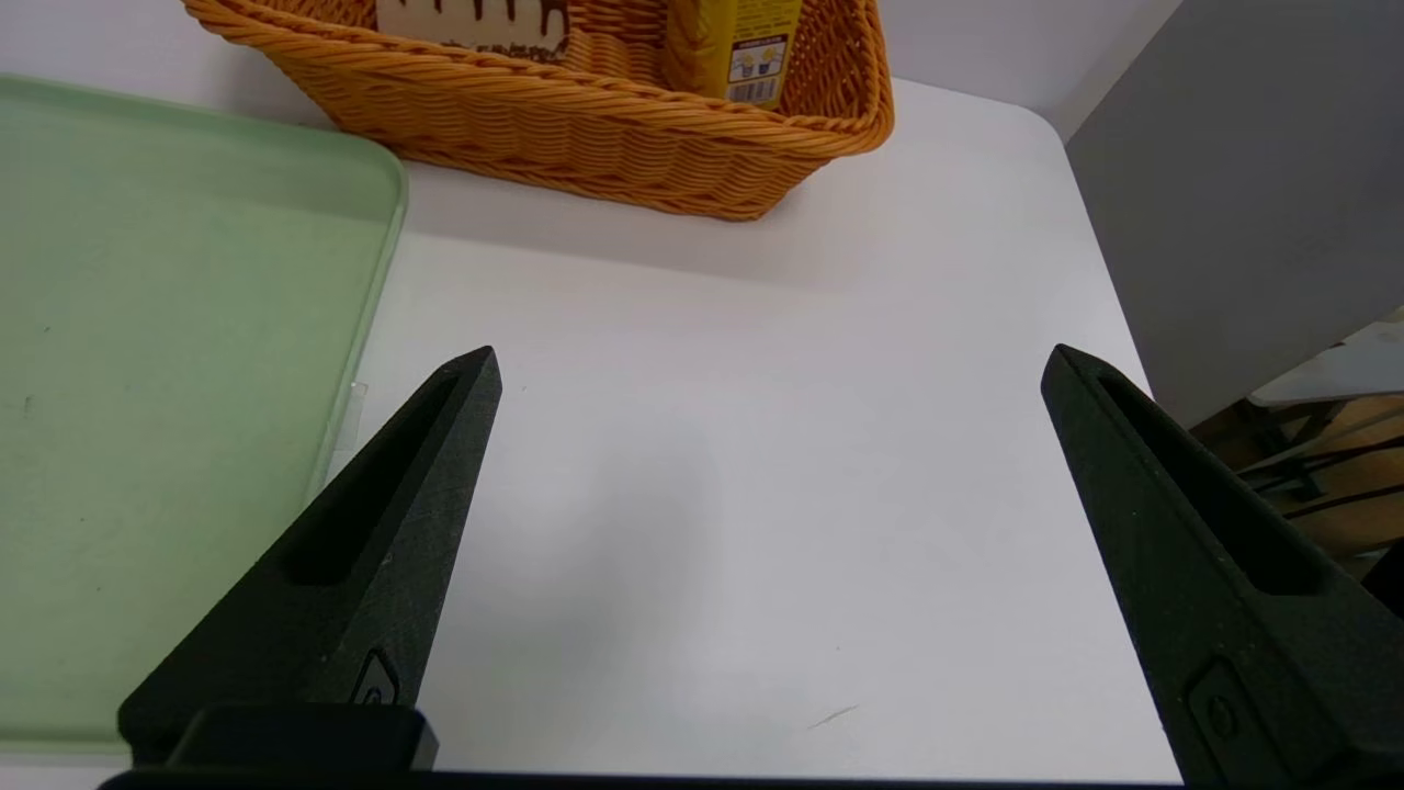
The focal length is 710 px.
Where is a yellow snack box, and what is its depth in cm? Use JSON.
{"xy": [728, 47], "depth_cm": 36.2}
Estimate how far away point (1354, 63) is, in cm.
50.8
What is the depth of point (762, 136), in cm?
29.9
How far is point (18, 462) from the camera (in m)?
0.25
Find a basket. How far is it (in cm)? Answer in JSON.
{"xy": [573, 127], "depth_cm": 31.6}
